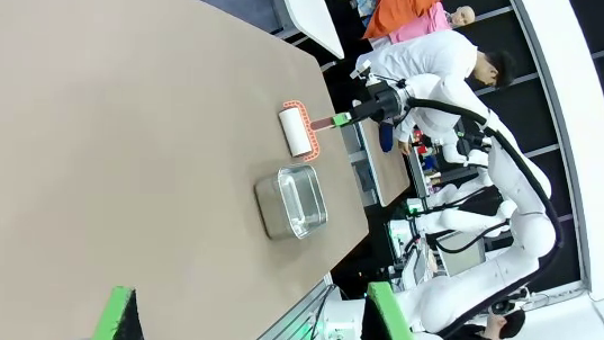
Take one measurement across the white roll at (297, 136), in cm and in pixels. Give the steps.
Actual size ~ 10.2 cm
Opposite edges: (288, 109), (303, 154)
Apparent size = sqrt((303 - 288)**2 + (154 - 109)**2) = 47 px
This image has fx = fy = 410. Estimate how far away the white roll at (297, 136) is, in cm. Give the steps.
Depth = focal length * actual size / apparent size = 410 * 10.2 / 47 = 89.0 cm
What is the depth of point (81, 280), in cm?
37.0
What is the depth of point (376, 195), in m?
2.079
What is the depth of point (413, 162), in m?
3.892
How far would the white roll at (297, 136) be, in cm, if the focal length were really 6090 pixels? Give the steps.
Depth = focal length * actual size / apparent size = 6090 * 10.2 / 47 = 1321.7 cm
